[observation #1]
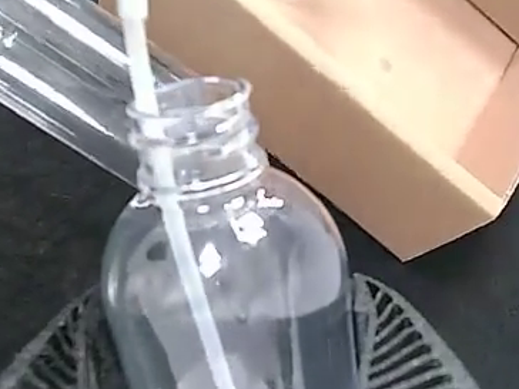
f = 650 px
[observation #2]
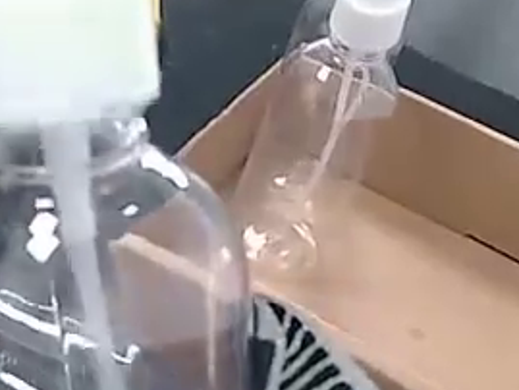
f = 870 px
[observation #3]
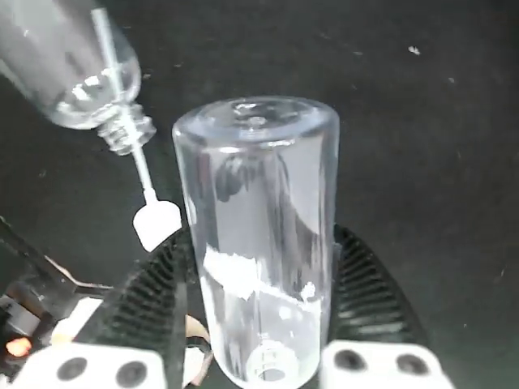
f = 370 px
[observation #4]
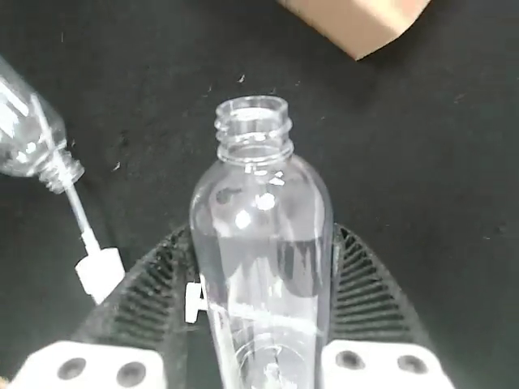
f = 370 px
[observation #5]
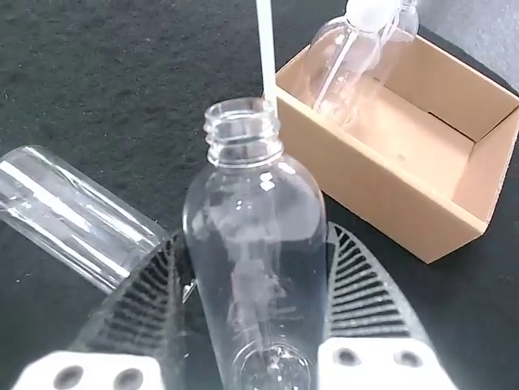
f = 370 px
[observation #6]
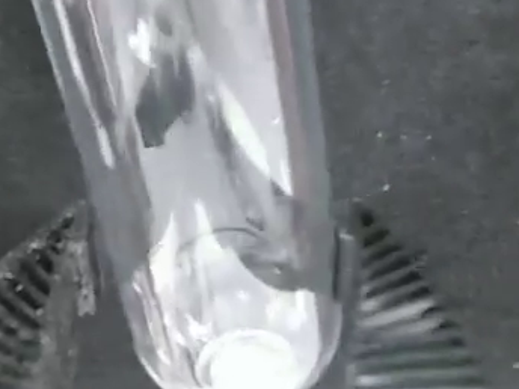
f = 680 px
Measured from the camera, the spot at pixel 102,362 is 16 centimetres away.
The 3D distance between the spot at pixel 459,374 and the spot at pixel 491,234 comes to 7 centimetres.
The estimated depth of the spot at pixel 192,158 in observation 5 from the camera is 25 centimetres.
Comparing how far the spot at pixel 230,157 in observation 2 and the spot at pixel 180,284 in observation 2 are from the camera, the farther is the spot at pixel 230,157 in observation 2.
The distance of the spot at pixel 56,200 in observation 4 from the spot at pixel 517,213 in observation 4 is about 31 centimetres.
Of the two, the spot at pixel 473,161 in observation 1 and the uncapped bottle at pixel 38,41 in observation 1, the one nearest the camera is the uncapped bottle at pixel 38,41 in observation 1.
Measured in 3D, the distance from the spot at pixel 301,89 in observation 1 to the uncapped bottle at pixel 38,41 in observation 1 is 8 centimetres.
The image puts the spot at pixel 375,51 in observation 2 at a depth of 30 centimetres.
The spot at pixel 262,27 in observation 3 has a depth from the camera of 14 centimetres.
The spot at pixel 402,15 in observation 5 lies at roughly 23 centimetres from the camera.
